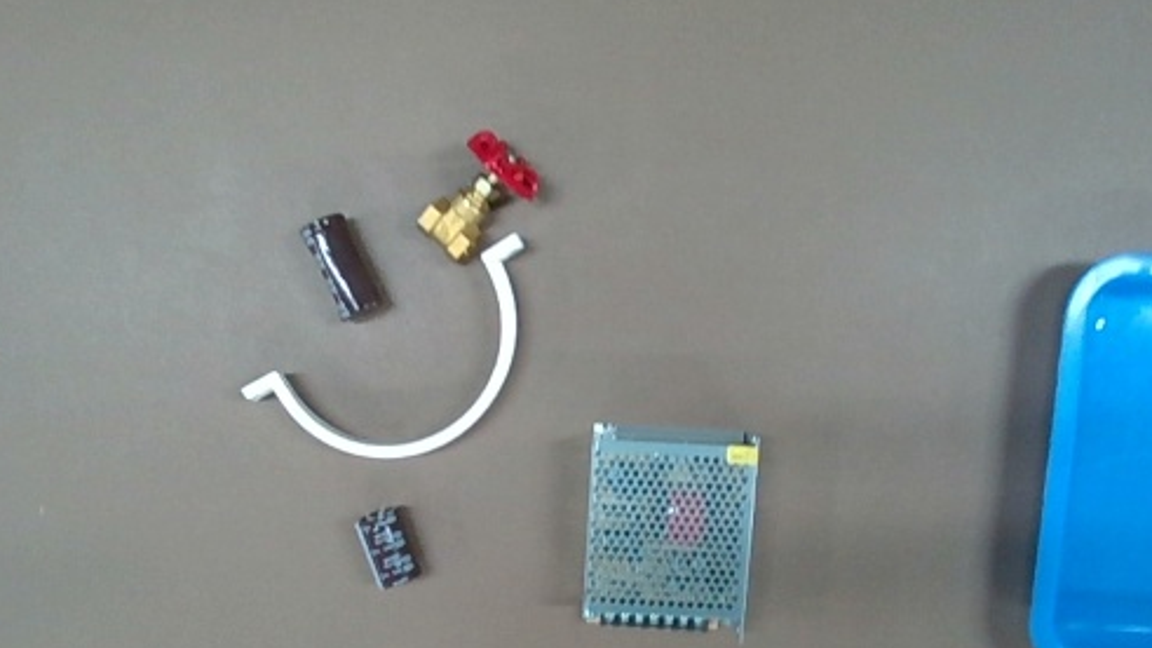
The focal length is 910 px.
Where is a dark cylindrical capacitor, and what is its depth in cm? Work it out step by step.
Pixel: (357, 294)
Edges: (322, 220), (367, 315)
Size in the image = sqrt((367 - 322)^2 + (315 - 220)^2) = 105 px
True size: about 6.3 cm
Distance = focal length * true size / size in the image = 910 * 6.3 / 105 = 54.6 cm
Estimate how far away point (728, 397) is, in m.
0.58
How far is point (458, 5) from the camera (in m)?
0.56
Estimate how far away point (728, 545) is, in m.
0.56
